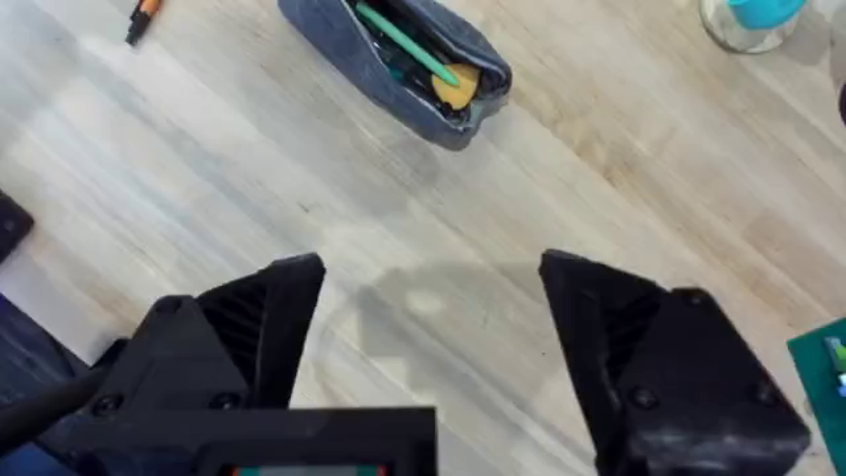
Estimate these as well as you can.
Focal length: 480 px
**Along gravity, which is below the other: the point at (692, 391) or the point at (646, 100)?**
the point at (646, 100)

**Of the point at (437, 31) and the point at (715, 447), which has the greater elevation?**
the point at (715, 447)

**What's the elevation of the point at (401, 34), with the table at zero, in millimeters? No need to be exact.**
42 millimetres

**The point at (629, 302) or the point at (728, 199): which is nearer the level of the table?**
the point at (728, 199)

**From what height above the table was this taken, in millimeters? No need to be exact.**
463 millimetres

